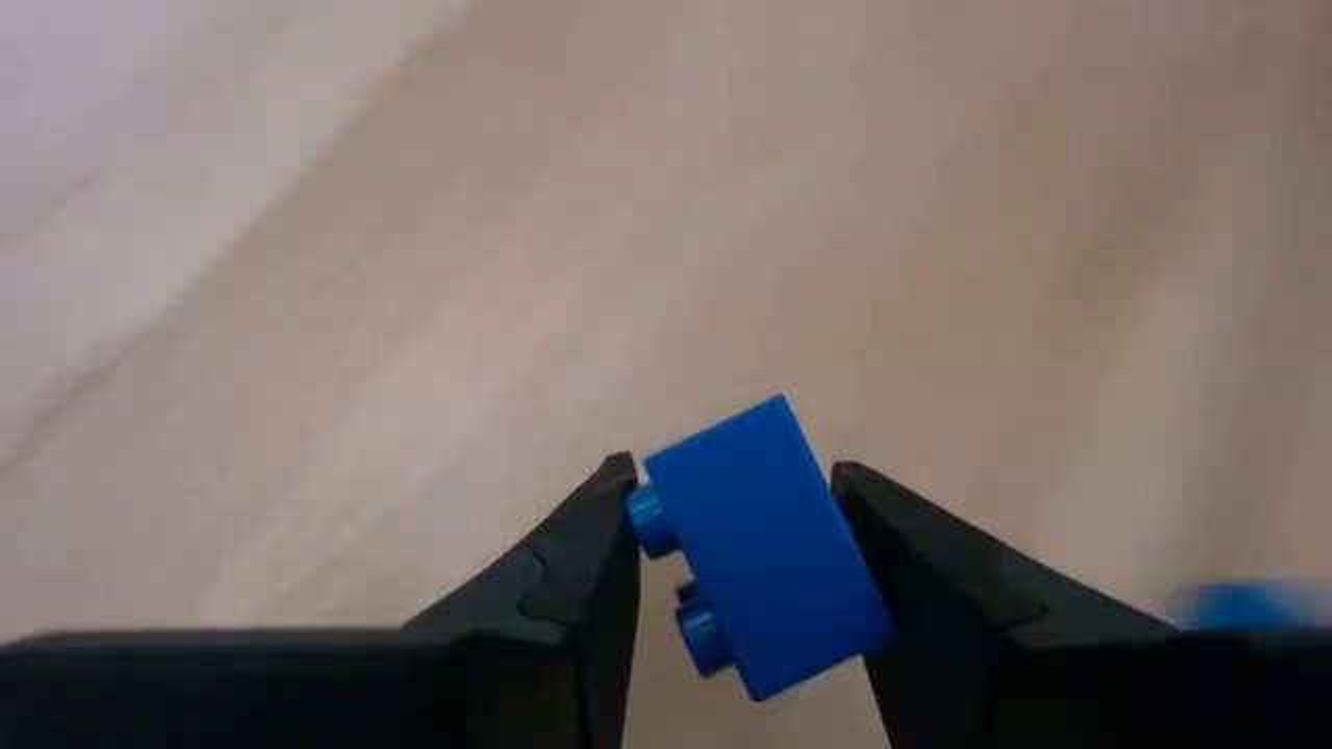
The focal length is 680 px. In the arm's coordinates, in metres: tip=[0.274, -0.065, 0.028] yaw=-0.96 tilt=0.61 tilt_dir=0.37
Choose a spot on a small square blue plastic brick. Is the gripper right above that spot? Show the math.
Small square blue plastic brick: pixel (783, 614)
Where the gripper would land: (733, 499)
Gap right in the image: about -0.002 m
Gap up in the image: about -0.015 m
Image right, in the arm's axes = (cos(yaw), sin(yaw)) = (cos(-0.96), sin(-0.96)) = (0.574, -0.819)
Image up, in the arm's axes = (-sin(yaw), cos(yaw)) = (0.819, 0.574)
Move = gap right * image right + gap up * image up = -0.002 * (0.574, -0.819) + (-0.015) * (0.819, 0.574) = (-0.013, -0.007) m
New position = tip + move = (0.274, -0.065) + (-0.013, -0.007) = (0.261, -0.072) m
Length of the move = sqrt((-0.013)^2 + (-0.007)^2) = 0.015 m
Lined up (within 0.02 m)? 0.015 < 0.02, so yes
